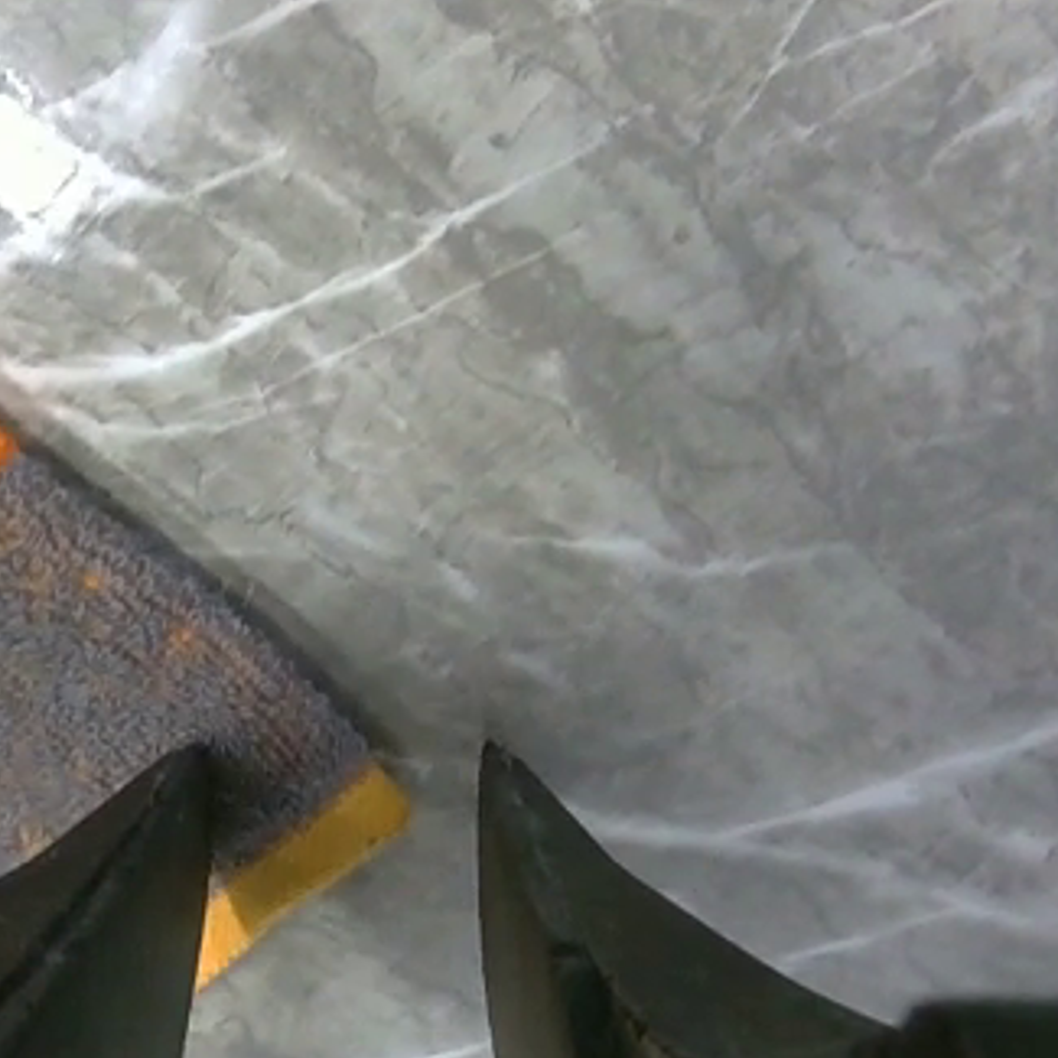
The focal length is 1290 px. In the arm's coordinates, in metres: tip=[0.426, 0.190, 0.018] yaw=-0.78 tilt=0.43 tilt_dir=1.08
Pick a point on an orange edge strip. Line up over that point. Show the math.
Orange edge strip: at (369, 808)
Going straight down, the gripper lands at: (338, 777)
Error right in the picture ≈ 0.004 m
Error up in the picture ≈ -0.004 m
Picture right, in the arm's axes = (cos(yaw), sin(yaw)) = (cos(-0.78), sin(-0.78)) = (0.711, -0.703)
Picture up, in the arm's axes = (-sin(yaw), cos(yaw)) = (0.703, 0.711)
Move = error right * picture right + error up * picture up = 0.004 * (0.711, -0.703) + (-0.004) * (0.703, 0.711) = (0.000, -0.006) m
New position = tip + move = (0.426, 0.190) + (0.000, -0.006) = (0.426, 0.184) m
Distance to move = sqrt(0.000^2 + (-0.006)^2) = 0.006 m
Lined up already (within 0.02 m)? 0.006 < 0.02, so yes
